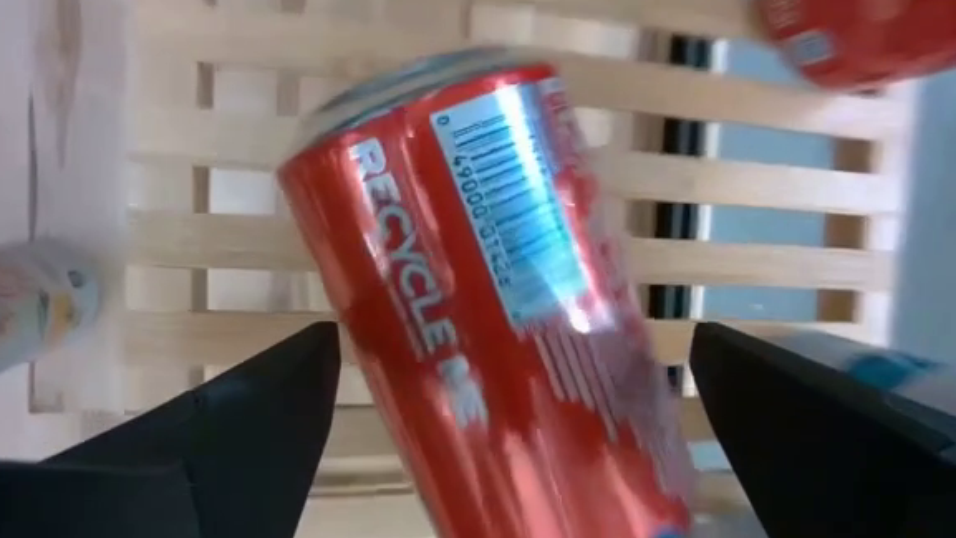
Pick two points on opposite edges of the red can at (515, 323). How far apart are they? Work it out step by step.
Real size ≈ 5.3 cm
Edges: (367, 384), (626, 278)
Size in the image = √((626 - 367)² + (384 - 278)²) = 280 px
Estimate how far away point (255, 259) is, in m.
0.147
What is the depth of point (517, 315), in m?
0.091
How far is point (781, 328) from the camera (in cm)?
18.9
